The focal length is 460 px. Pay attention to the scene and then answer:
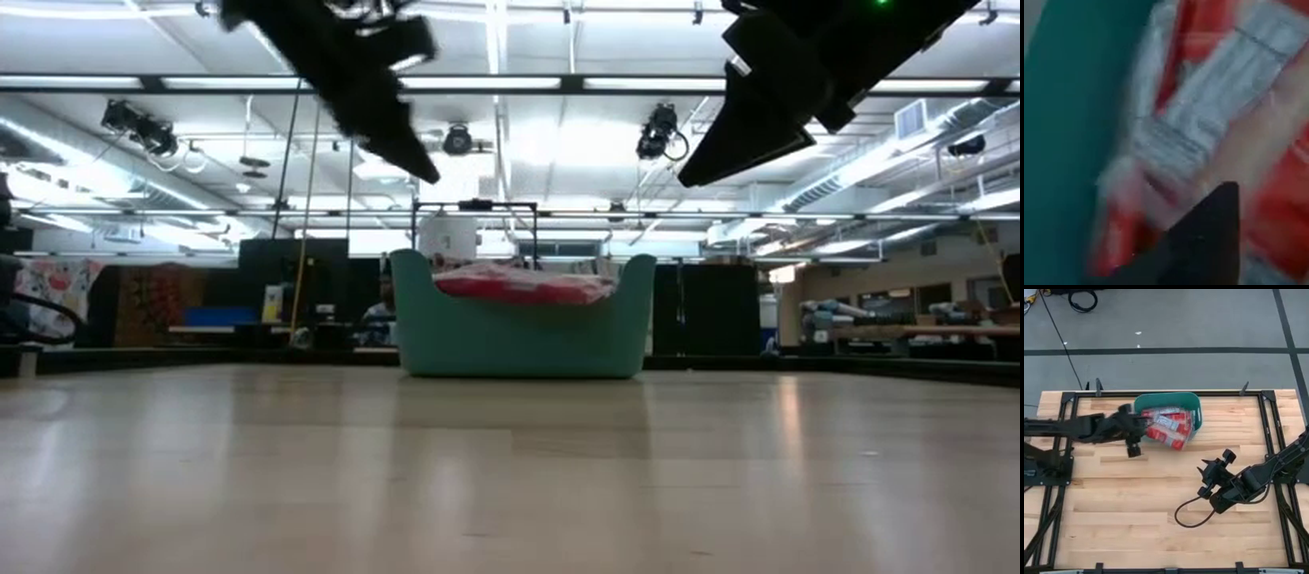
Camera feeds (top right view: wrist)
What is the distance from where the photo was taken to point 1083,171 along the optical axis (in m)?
0.320

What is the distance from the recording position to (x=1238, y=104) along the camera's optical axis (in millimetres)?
222

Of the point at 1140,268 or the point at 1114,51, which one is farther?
the point at 1114,51

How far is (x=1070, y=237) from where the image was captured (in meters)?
0.308

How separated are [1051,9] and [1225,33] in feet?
0.383

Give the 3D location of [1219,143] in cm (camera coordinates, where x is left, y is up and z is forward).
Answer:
(-2.6, 0.0, 22.2)

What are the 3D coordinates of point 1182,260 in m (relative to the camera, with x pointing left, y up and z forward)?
(-0.003, -0.017, 0.069)

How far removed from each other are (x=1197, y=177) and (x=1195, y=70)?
5.8cm

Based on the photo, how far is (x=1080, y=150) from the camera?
31.7 centimetres

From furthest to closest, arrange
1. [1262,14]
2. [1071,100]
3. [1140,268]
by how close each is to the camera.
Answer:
[1071,100]
[1262,14]
[1140,268]

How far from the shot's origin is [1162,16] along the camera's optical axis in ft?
0.864

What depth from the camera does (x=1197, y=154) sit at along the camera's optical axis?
22.7 cm

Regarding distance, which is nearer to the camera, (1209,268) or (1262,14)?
(1209,268)

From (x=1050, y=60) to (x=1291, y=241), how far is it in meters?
0.187

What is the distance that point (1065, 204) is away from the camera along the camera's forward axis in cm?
30.7

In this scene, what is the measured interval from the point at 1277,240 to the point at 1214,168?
4.6 cm

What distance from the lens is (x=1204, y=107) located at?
232 mm

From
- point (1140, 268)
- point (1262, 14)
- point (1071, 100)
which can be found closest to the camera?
point (1140, 268)

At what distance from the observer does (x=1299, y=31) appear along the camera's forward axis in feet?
0.717

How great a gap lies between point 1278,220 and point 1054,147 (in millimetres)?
159

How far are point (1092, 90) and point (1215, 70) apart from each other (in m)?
0.115

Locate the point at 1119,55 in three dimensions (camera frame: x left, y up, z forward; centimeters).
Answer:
(3.2, 6.4, 34.3)

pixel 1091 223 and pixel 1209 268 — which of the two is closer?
pixel 1209 268
